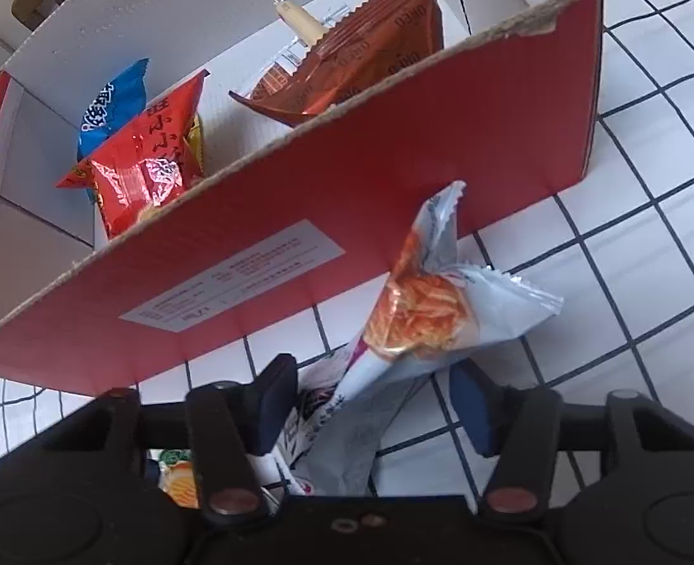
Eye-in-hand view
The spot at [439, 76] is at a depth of 9.5 centimetres.
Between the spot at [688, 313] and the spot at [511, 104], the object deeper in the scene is the spot at [688, 313].
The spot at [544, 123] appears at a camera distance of 12.5 centimetres.
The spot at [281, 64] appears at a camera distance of 21.3 centimetres.
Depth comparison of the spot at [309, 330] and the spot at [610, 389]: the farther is the spot at [309, 330].
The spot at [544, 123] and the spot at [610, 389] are 9.8 centimetres apart.
